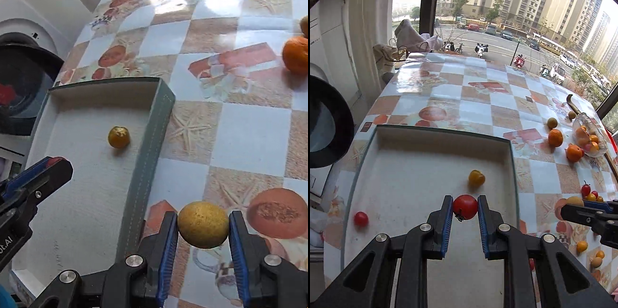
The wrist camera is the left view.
camera-to-yellowish round fruit at (x=203, y=228) distance	0.11 m
point (x=178, y=118) depth (from camera)	0.22 m
point (x=205, y=34) z distance from camera	0.24 m
measured depth of point (x=102, y=154)	0.26 m
sensor-to-point (x=73, y=86) distance	0.29 m
farther item, point (x=73, y=133) vs point (x=13, y=117)	Point (x=13, y=117)
